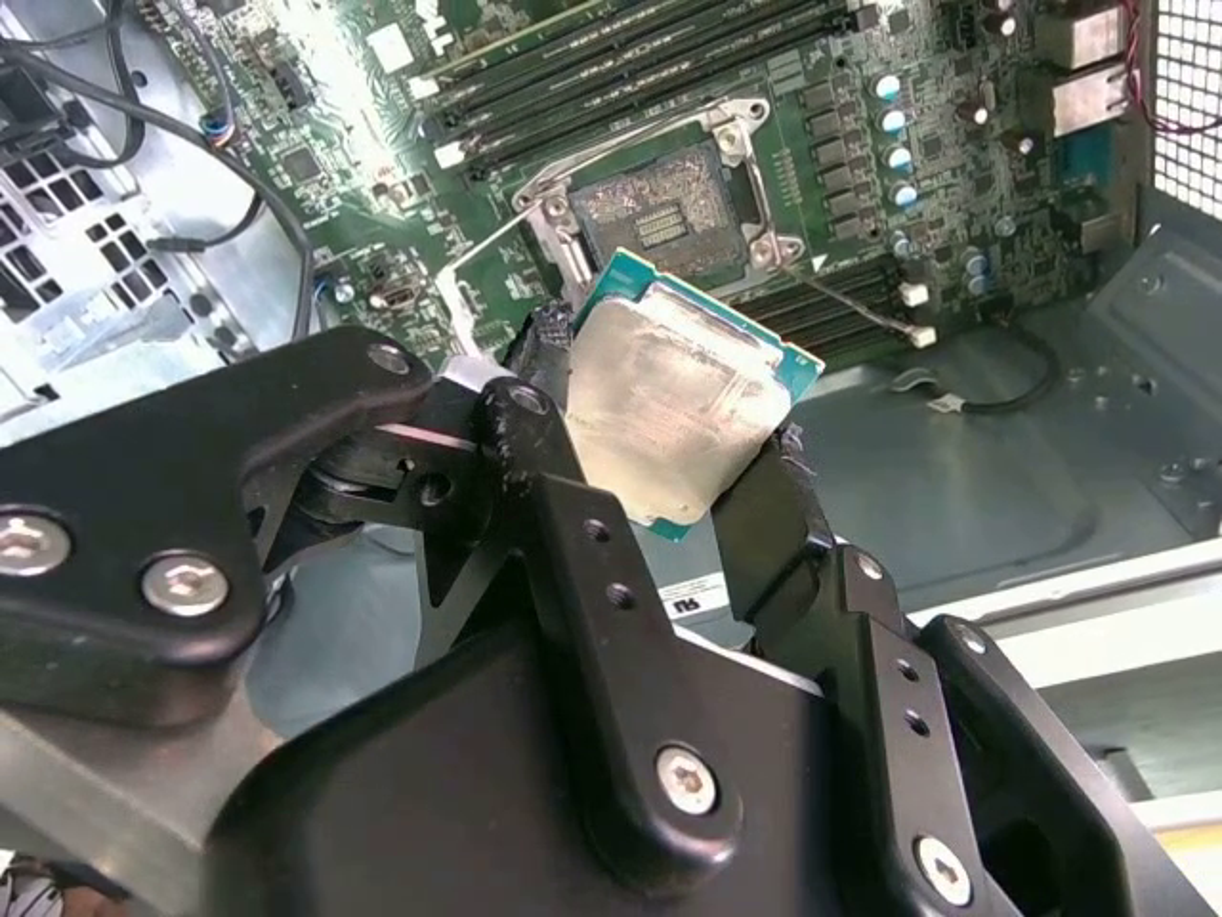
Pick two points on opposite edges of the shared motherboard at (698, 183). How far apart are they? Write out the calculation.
Physical span ≈ 31.7 cm
Edge pixels: (275, 183), (1110, 183)
Span in the image = 1110 − 275 = 835 px
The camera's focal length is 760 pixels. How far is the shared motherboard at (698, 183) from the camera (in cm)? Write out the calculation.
Depth = focal length × physical span / span in the image = 760 × 31.7 / 835 = 28.9 cm
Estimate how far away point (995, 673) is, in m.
0.104
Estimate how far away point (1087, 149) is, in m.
0.274
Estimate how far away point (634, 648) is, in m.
0.073
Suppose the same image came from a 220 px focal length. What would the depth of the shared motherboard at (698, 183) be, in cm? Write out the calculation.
Depth = focal length × physical span / span in the image = 220 × 31.7 / 835 = 8.4 cm
